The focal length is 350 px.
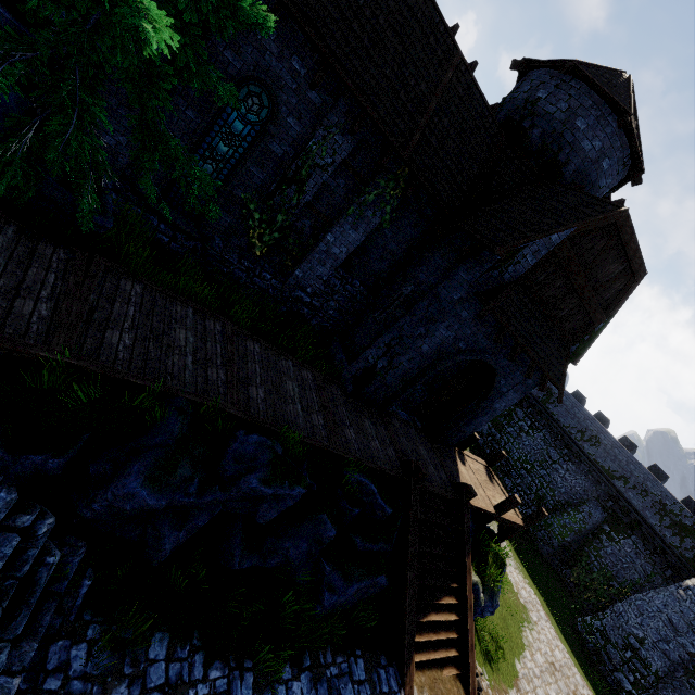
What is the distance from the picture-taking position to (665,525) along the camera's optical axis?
81.4 ft

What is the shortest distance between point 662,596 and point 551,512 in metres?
9.00

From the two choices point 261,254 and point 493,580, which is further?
point 493,580

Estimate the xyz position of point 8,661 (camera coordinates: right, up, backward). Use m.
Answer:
(-3.84, -3.55, -3.93)

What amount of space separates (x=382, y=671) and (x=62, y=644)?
629cm

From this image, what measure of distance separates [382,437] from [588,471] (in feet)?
92.4

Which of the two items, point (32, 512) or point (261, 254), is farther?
point (261, 254)

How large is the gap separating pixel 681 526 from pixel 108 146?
37202 mm

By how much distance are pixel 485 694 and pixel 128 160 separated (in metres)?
19.4

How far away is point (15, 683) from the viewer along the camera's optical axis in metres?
3.87

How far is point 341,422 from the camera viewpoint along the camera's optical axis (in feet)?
30.8

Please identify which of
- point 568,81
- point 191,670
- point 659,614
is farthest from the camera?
point 659,614

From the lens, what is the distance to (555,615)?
70.6 ft

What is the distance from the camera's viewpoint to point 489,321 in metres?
10.6

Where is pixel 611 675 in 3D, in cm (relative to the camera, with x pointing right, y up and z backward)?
(1591, -1976, -2091)

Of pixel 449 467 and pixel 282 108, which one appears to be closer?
pixel 282 108

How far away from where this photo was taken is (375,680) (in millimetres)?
7262

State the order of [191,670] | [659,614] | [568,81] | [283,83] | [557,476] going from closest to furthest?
[191,670] → [283,83] → [568,81] → [659,614] → [557,476]

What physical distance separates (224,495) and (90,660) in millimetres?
2395

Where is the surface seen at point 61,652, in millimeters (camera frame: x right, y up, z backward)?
(-3615, -3849, -4391)

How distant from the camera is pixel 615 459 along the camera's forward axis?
93.1ft

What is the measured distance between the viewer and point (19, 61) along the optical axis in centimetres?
418

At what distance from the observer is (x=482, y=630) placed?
1463 centimetres
